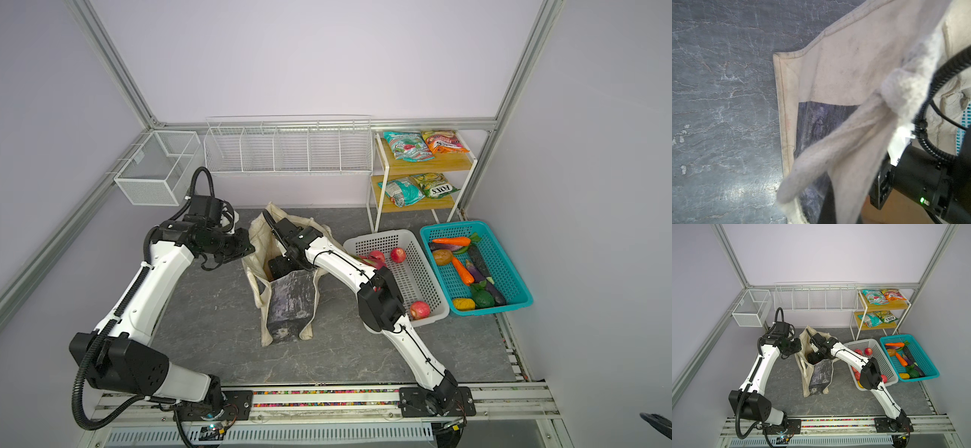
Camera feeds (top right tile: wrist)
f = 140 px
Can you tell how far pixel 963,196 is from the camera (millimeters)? The camera is separated from pixel 963,196 by 99 millimeters.
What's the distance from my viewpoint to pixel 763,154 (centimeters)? Pixel 763,154 is at a depth of 29.8 centimeters.
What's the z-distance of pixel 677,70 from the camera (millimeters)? The distance from the camera to pixel 677,70 is 254 millimeters.
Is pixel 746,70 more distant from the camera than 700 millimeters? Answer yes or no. no
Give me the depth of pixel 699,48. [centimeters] From the viewpoint of this photo, pixel 699,48 is 26.0 centimeters away.
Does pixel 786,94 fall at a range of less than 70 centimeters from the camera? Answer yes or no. yes
